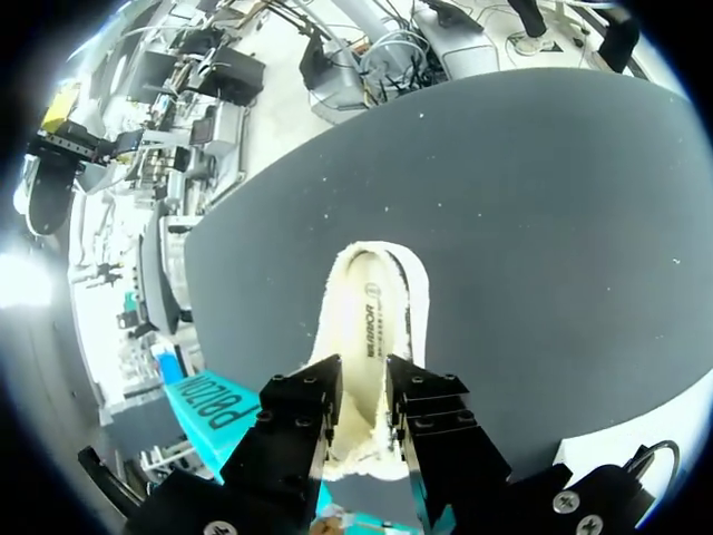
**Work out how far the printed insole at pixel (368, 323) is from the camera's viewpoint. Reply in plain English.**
The camera sees the printed insole at pixel (368, 323) at a depth of 19.8 centimeters.

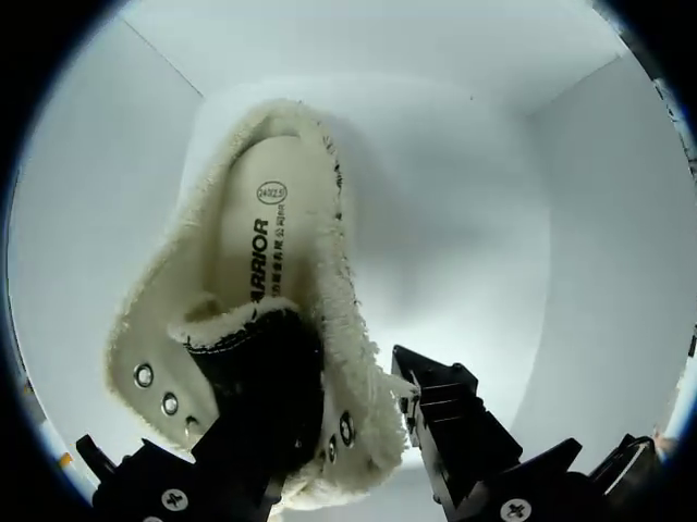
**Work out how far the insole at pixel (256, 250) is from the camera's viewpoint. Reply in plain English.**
The camera sees the insole at pixel (256, 250) at a depth of 10.7 centimeters.

